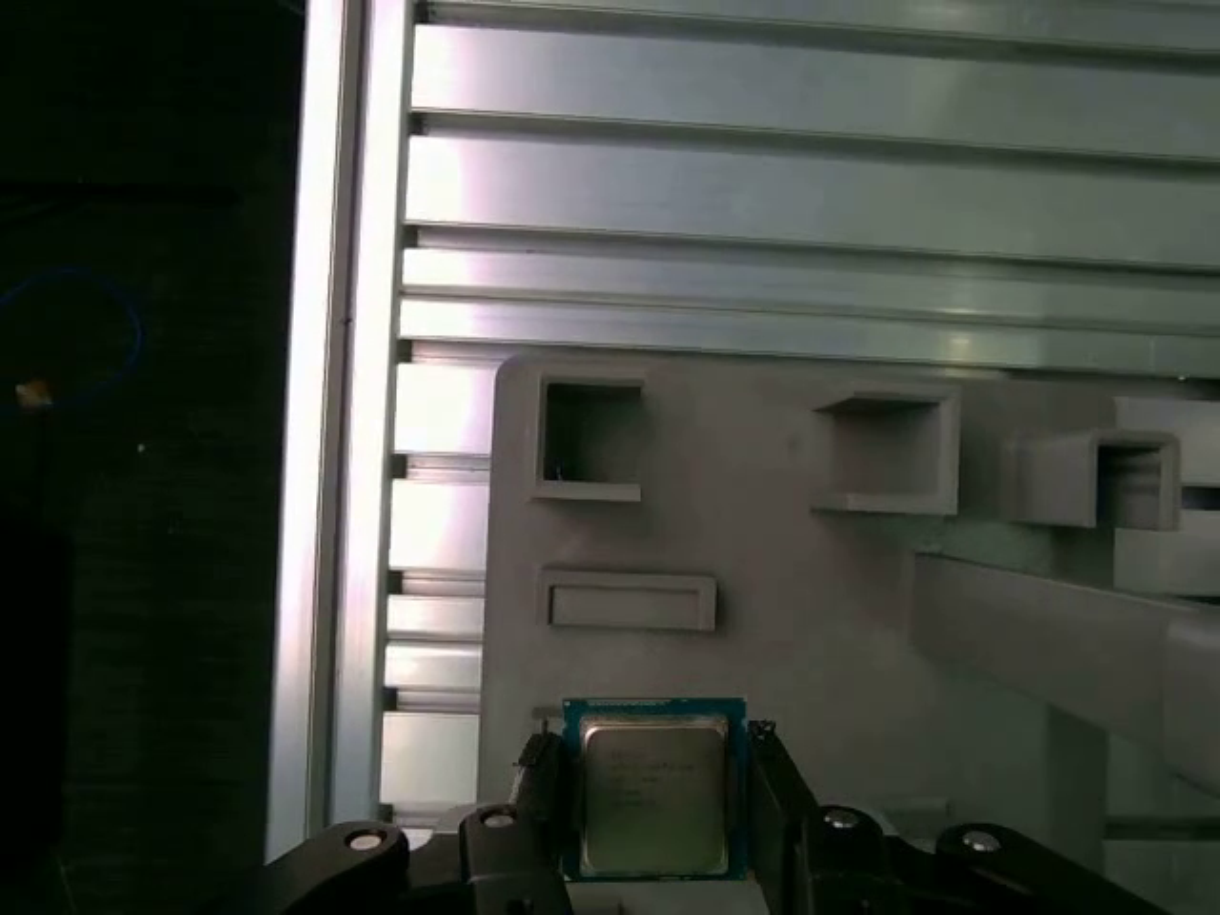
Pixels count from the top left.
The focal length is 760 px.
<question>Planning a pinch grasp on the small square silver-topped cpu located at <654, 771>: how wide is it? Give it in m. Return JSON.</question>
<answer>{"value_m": 0.028}</answer>
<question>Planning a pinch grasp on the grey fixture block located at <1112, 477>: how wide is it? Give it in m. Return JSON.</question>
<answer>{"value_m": 0.029}</answer>
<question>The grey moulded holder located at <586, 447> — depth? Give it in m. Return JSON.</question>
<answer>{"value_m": 0.255}</answer>
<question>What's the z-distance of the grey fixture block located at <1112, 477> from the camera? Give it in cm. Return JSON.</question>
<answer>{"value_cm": 24.2}</answer>
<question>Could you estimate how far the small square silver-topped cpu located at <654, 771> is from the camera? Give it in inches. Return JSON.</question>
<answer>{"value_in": 5.8}</answer>
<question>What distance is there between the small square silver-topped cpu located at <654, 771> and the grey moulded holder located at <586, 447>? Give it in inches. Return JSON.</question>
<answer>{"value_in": 5.0}</answer>
